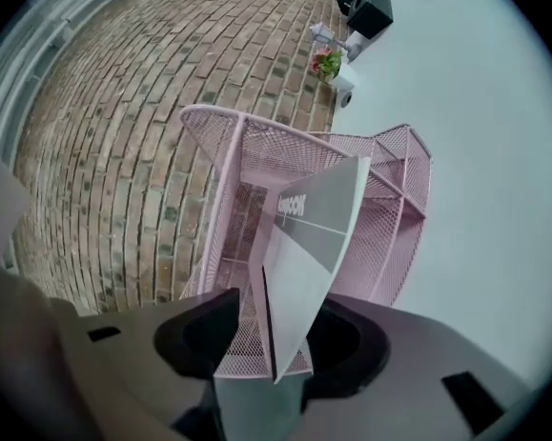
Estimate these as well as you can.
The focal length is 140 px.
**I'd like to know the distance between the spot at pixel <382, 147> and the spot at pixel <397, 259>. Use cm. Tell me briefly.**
Approximately 16.4 cm.

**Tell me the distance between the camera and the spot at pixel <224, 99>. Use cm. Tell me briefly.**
Its depth is about 33.6 cm.

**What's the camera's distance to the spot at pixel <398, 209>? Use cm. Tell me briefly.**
Close to 11.9 cm.

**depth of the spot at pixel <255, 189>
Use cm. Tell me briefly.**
Roughly 39.6 cm from the viewpoint.

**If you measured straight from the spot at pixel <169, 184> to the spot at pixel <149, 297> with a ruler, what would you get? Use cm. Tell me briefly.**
About 38.5 cm apart.

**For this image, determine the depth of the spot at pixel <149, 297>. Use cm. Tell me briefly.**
Maybe 34.8 cm.

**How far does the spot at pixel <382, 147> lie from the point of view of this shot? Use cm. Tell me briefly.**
Close to 16.8 cm.

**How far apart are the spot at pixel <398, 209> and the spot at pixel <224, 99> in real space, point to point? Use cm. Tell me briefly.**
~49.5 cm

